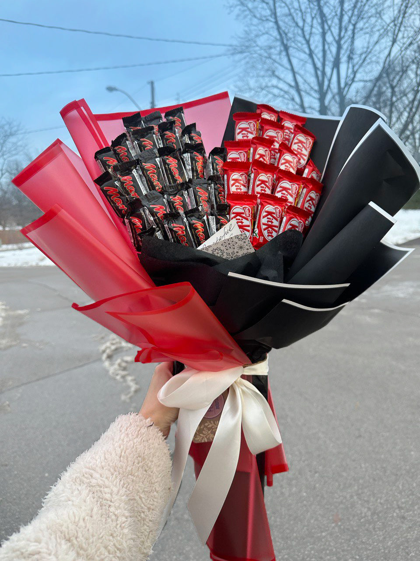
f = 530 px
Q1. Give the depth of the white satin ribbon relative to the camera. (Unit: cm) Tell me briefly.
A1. From the viewpoint of this photo, the white satin ribbon is 71.5 cm away.

